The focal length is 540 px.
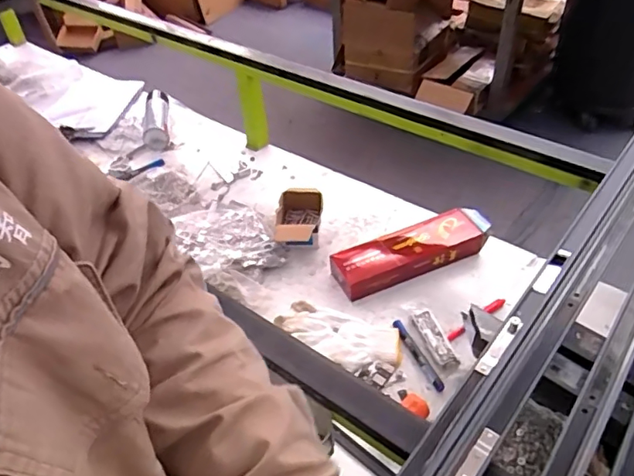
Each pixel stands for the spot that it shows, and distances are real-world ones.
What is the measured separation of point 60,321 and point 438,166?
2.180 metres

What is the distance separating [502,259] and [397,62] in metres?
1.681

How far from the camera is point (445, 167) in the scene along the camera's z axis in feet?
7.441

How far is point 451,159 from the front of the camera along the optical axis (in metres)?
2.230

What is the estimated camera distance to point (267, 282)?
3.400 ft

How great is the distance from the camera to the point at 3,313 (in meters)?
0.218

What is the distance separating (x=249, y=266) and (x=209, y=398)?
70.6 cm

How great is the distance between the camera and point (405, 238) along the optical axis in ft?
3.460

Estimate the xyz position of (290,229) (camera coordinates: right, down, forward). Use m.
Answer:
(-0.053, -0.015, 1.075)

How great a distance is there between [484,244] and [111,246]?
33.80 inches

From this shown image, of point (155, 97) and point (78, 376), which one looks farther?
point (155, 97)

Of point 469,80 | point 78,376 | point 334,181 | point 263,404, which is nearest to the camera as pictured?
point 78,376

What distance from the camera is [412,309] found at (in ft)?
3.083

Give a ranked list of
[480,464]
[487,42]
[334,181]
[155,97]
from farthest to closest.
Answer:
[487,42]
[155,97]
[334,181]
[480,464]

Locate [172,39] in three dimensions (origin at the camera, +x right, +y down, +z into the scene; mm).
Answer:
(-345, -471, 1330)

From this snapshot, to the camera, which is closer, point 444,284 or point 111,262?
point 111,262

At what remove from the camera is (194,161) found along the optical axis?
4.516 ft

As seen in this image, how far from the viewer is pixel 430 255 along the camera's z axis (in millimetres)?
1008

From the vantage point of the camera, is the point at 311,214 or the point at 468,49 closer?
the point at 311,214

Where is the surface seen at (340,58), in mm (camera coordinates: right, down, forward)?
(109, -816, 2536)

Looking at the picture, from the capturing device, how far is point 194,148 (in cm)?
139.7

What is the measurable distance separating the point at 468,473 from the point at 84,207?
38.3 cm

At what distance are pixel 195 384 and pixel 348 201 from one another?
885 millimetres
